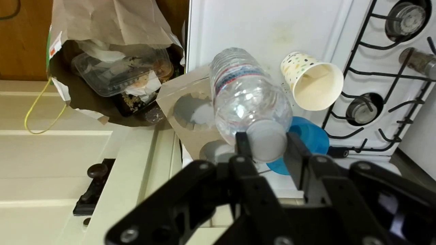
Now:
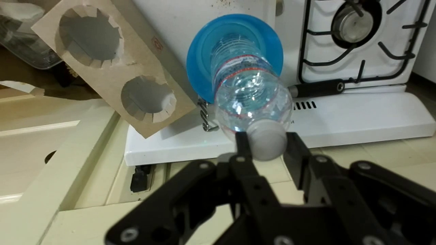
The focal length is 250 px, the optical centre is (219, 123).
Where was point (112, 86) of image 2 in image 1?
[197, 143]
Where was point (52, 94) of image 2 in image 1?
[112, 120]
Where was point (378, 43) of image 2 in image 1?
[378, 129]
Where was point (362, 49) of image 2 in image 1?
[365, 127]
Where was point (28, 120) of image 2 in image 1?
[51, 122]
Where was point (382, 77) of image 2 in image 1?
[375, 149]
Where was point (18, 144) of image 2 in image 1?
[47, 147]
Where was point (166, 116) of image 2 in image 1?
hidden
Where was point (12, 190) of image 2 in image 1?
[53, 195]
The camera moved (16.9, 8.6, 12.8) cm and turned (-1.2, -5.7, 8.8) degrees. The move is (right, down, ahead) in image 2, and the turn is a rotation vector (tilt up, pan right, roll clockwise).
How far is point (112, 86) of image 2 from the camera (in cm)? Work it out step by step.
Same point in image 1: (197, 143)
Lens distortion: small
With the camera's turn undone = (197, 143) rotated by (1.2, 5.7, -8.8) degrees = (225, 139)
Shift in x = 225 - 112 = 113 px
Pixels from centre = 225 - 219 = 6 px
Depth = (focal length · move right - pixels from centre · move ahead) / shift = (250 · 16.9 - 6 · 12.8) / 113 = (4225 - 76.8) / 113 = 4148.2 / 113 = 36.7 cm
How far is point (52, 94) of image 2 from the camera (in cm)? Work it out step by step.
Same point in image 1: (112, 120)
Lens distortion: small
With the camera's turn undone = (112, 120) rotated by (1.2, 5.7, -8.8) degrees = (141, 129)
Shift in x = 141 - 52 = 89 px
Pixels from centre = 141 - 219 = -78 px
Depth = (focal length · move right - pixels from centre · move ahead) / shift = (250 · 16.9 - (-78) · 12.8) / 89 = (4225 - (-998.4)) / 89 = 5223.4 / 89 = 58.7 cm
